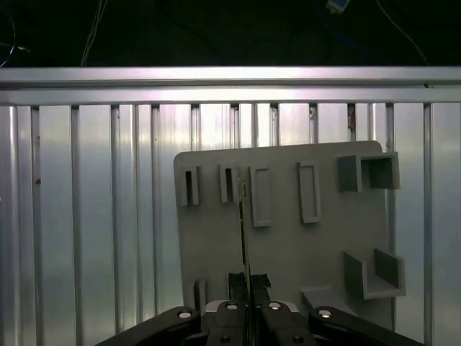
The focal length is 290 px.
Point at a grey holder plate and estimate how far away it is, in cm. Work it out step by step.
Pixel: (307, 225)
Opposite edges: (180, 245), (387, 233)
Size in the image = √((387 − 180)² + (245 − 233)²) = 207 px
True size ≈ 20.6 cm
Distance from the camera = focal length × true size ÷ size in the image = 290 × 20.6 ÷ 207 = 28.9 cm
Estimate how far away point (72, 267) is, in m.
0.28
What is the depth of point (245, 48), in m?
1.10
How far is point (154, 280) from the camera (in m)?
0.29
